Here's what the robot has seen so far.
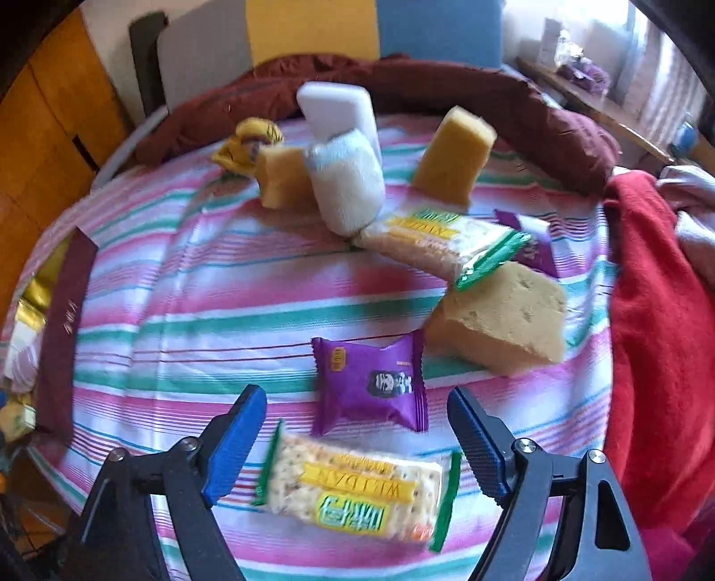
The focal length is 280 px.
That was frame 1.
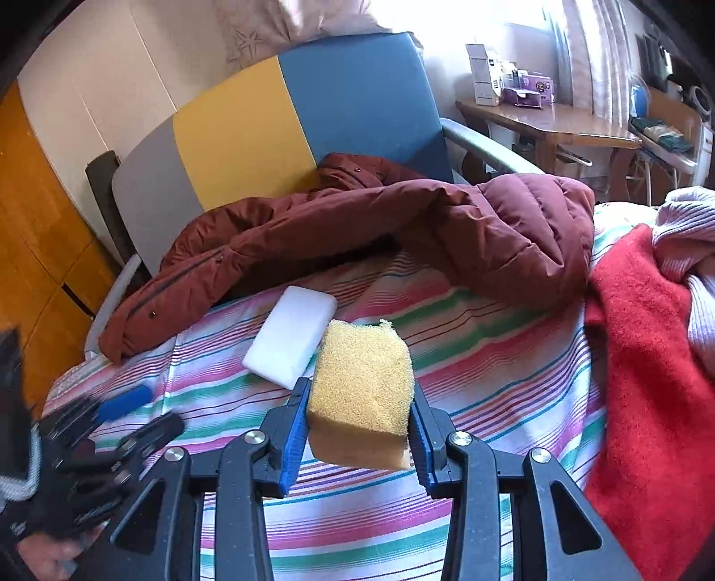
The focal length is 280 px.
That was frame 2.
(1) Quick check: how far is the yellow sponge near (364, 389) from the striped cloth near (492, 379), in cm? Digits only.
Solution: 13.5
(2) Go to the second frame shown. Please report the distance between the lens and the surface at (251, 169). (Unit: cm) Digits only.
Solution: 65.1
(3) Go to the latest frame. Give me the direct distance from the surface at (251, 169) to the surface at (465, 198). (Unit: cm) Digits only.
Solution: 67.0
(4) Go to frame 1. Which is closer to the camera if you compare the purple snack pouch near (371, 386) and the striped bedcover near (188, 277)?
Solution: purple snack pouch
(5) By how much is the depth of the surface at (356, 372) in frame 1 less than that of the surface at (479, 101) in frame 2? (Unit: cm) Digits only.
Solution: 51.5
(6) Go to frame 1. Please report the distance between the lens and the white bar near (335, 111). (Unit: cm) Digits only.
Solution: 15.9
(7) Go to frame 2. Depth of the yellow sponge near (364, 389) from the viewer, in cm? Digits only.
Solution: 10.1
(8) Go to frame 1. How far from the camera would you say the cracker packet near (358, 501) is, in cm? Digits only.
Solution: 11.4
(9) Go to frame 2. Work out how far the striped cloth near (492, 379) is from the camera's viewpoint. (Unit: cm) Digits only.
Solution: 18.8
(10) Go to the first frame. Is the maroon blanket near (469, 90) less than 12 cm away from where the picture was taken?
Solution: No.
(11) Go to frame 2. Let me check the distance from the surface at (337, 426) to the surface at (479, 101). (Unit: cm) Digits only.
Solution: 103.4
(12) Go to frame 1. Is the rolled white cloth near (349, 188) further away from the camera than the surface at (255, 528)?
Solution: Yes.
